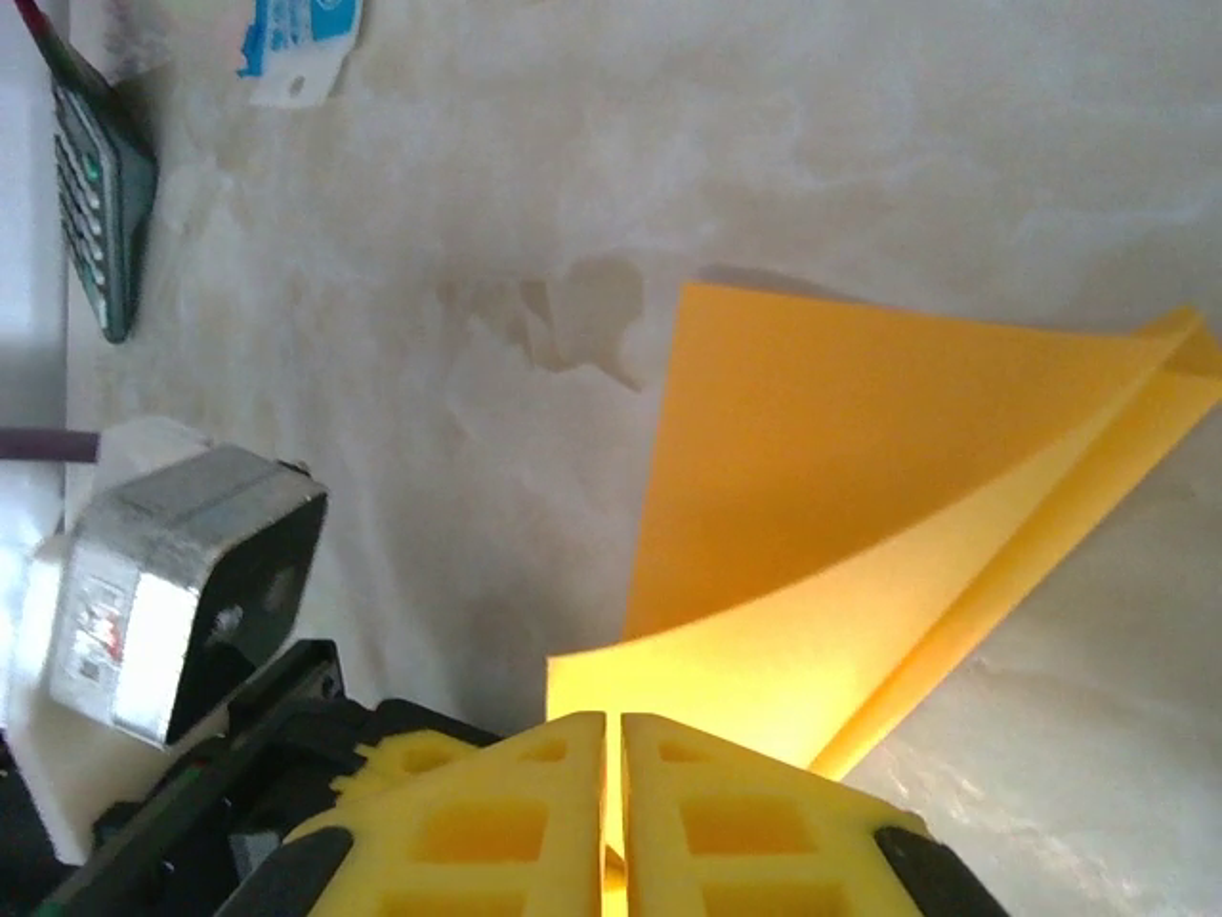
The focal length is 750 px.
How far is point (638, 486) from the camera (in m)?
0.160
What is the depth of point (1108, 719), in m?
0.102
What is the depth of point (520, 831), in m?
0.071
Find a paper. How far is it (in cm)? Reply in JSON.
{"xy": [875, 472], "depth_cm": 12.1}
